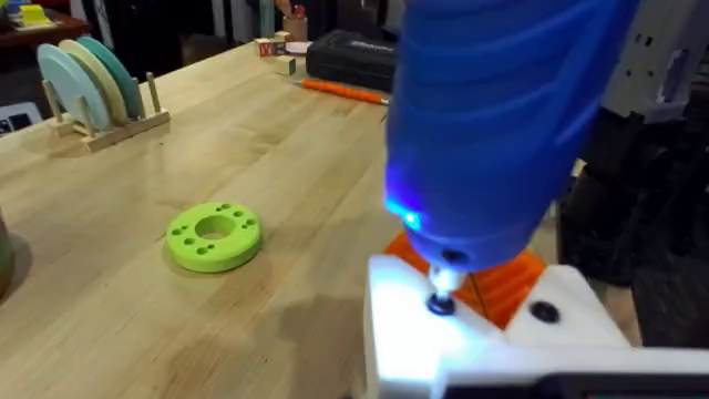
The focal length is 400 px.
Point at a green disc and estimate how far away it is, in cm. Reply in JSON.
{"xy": [213, 236], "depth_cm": 40.5}
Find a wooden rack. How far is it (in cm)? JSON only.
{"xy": [96, 139], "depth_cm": 51.8}
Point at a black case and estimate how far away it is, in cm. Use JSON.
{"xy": [348, 59], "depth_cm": 77.0}
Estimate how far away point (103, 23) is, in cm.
216.1
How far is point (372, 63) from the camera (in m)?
0.760
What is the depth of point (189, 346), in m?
0.311
